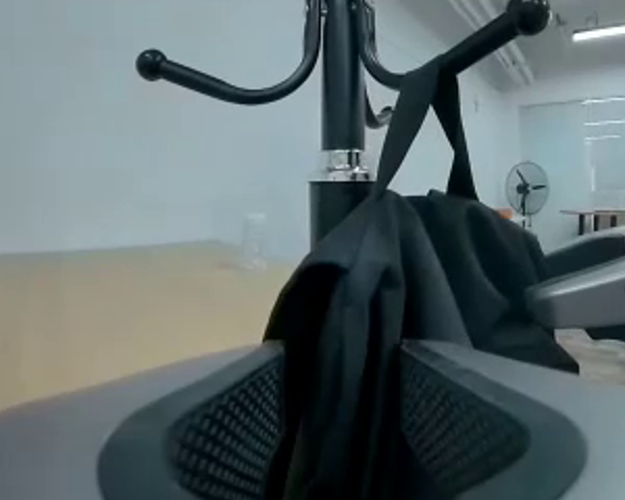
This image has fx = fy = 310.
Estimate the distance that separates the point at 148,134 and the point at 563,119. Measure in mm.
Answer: Around 5375 millimetres.
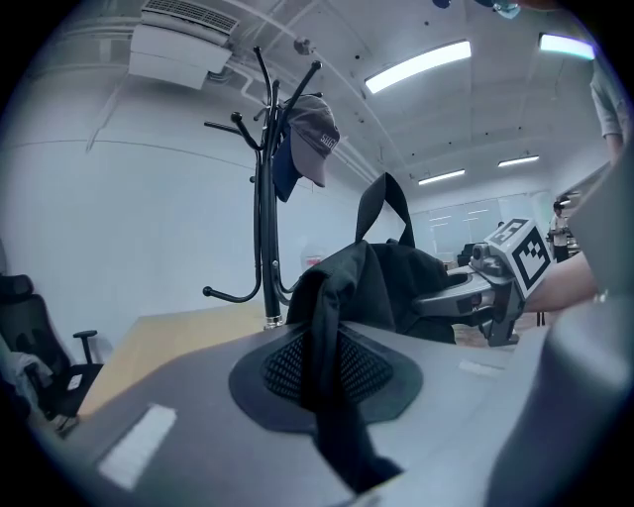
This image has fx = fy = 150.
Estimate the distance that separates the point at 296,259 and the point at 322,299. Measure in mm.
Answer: Around 1703 millimetres.
